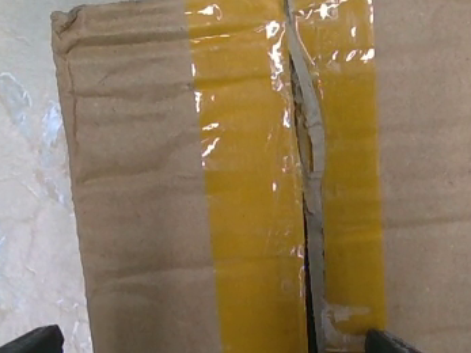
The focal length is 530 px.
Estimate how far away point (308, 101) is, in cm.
12.6
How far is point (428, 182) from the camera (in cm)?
13.0
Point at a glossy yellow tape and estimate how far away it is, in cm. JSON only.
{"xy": [236, 25], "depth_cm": 12.1}
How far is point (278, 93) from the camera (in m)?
0.12
